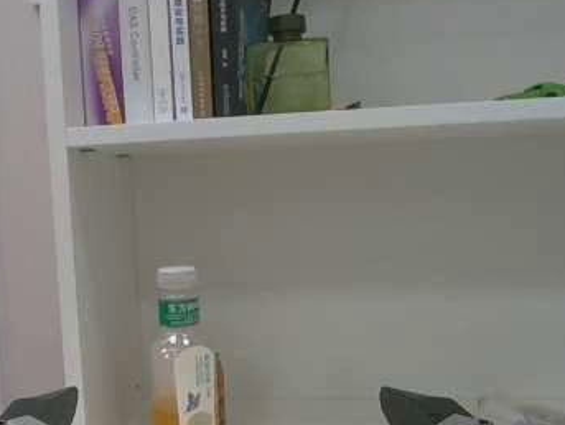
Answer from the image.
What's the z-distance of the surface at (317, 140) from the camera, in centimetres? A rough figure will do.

Maybe 70 centimetres.

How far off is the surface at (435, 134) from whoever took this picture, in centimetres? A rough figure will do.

Maybe 72 centimetres.

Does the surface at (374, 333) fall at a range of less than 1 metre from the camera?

Yep.

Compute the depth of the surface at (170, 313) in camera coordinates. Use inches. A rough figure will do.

I'd estimate 25 inches.

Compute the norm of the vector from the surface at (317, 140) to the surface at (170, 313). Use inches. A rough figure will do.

roughly 9 inches

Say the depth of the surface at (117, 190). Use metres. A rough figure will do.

Estimated at 0.78 metres.

